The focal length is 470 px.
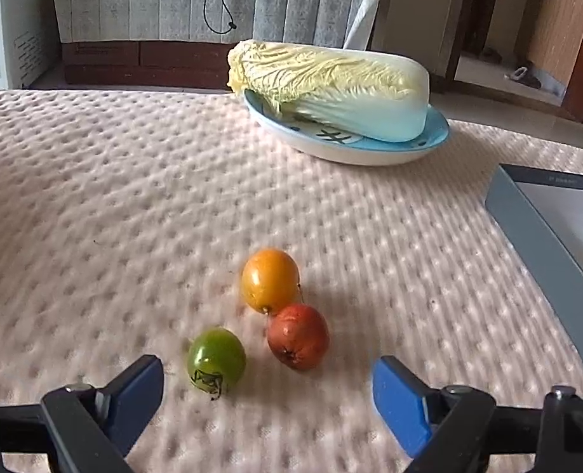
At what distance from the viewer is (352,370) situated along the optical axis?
236 mm

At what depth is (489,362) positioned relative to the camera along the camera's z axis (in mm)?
251

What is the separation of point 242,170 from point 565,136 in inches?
90.40

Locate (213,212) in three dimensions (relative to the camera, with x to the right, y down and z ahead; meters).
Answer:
(-0.055, -0.018, 0.333)

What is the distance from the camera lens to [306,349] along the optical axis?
0.22 metres

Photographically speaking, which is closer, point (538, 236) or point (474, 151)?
point (538, 236)

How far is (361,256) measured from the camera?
1.034 ft

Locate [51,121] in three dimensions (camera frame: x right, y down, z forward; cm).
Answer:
(-23.4, -11.6, 41.5)

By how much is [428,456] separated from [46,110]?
0.49m

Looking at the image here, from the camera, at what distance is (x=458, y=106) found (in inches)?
83.00

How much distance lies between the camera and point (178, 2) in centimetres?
151.7

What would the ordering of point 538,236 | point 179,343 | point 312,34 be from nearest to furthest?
point 179,343 → point 538,236 → point 312,34

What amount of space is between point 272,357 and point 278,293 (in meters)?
0.03

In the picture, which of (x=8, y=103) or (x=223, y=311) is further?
(x=8, y=103)

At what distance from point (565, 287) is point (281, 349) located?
0.20 meters

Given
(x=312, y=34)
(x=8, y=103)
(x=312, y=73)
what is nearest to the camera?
(x=312, y=73)

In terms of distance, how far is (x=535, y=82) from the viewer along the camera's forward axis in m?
2.74

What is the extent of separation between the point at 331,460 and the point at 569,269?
200 millimetres

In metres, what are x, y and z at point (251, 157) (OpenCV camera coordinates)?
(-0.034, -0.068, 0.401)

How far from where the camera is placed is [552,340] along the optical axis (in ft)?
0.89

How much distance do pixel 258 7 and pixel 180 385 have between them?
1.60 meters

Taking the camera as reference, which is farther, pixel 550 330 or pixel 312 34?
pixel 312 34

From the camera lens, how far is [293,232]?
0.33 meters
